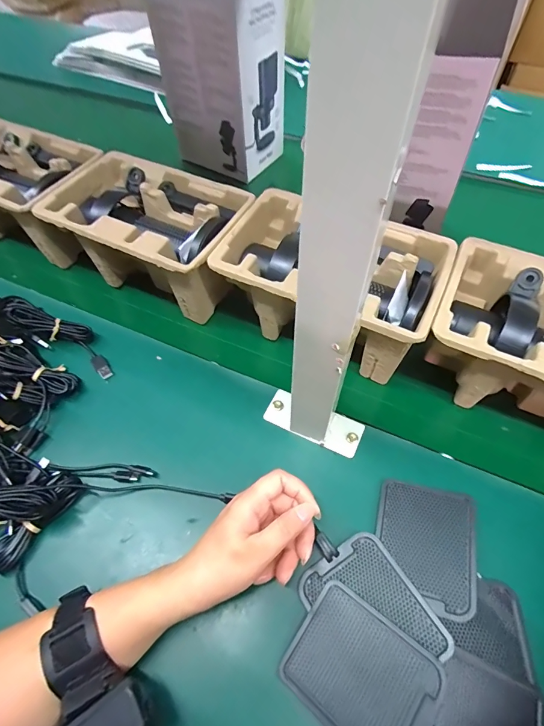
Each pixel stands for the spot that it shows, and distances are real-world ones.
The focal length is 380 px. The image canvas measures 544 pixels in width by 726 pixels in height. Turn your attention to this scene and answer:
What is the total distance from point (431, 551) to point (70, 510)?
1.073 ft

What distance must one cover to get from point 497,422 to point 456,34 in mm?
426

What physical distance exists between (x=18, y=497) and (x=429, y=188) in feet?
1.72

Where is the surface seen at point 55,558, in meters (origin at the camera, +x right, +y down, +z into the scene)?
(-0.190, 0.172, 0.333)

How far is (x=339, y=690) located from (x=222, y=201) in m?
0.48

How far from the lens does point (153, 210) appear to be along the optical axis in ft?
1.58

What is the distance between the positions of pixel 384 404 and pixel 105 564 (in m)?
0.33

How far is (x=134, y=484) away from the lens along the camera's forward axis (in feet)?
1.22

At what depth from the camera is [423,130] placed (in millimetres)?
397

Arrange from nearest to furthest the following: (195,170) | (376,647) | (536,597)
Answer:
(376,647) < (536,597) < (195,170)

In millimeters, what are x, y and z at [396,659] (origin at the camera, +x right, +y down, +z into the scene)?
(91, 215, 276)

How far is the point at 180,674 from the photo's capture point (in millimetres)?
294

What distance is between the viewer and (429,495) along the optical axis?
0.35 meters

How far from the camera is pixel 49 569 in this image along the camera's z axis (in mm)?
327

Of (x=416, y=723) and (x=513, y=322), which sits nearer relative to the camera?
(x=416, y=723)

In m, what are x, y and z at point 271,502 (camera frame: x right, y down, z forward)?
(0.000, 0.116, 0.316)

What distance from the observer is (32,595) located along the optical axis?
31.5 centimetres

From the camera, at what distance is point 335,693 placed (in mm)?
275

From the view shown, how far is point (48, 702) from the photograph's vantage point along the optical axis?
24.3cm

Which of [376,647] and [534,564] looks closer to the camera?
[376,647]

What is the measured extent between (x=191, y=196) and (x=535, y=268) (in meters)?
0.39

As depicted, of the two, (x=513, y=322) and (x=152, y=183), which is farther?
(x=152, y=183)

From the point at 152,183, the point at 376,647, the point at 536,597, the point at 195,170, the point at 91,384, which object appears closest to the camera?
the point at 376,647
